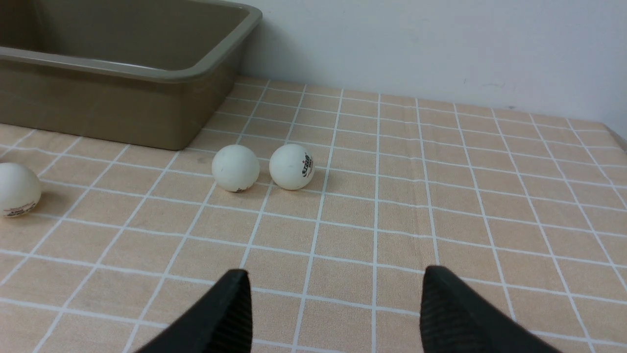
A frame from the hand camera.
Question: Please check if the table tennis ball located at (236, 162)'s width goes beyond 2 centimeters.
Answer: yes

